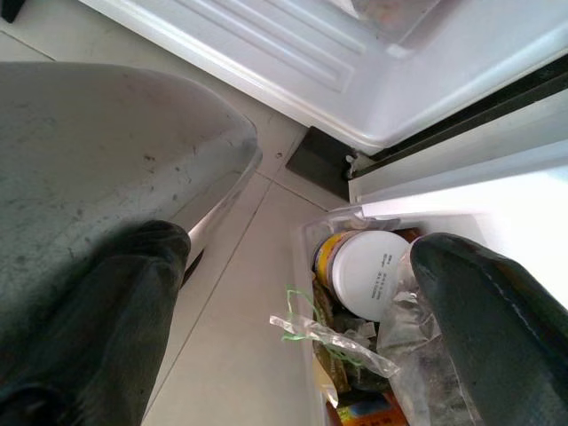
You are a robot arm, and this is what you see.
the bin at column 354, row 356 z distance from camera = 0.27 metres
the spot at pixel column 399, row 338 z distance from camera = 0.25 metres
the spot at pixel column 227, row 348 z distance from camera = 0.48 metres
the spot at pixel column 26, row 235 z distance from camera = 0.07 metres
